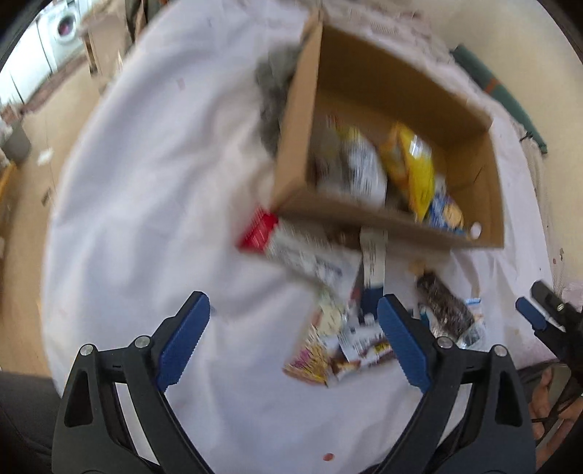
Which one is less deep in the scene, the spot at (300, 138) or the spot at (323, 84)?
Answer:
the spot at (300, 138)
I want to know how far the spot at (355, 142) is from the spot at (417, 169). A rough figure will do.
Answer:
about 6 cm
The spot at (417, 169) vs the spot at (459, 270): is the first one nearer the camera? Answer yes or no.
Answer:
yes
If I'm looking through this camera, how far away is the spot at (355, 142)? A rough figure will do.
Answer:
about 18 cm
What's the depth of the spot at (379, 168) in this frame? A rough figure will do.
Answer:
about 19 cm
how far the spot at (300, 138) from the spot at (289, 293)
A rough figure will do.
Answer:
about 13 cm
What's the distance from my viewpoint to the spot at (289, 293)? A rough figure will do.
Answer:
about 19 cm
The spot at (323, 84) and the spot at (459, 270): distance? A rough figure will do.
Answer:
about 31 cm
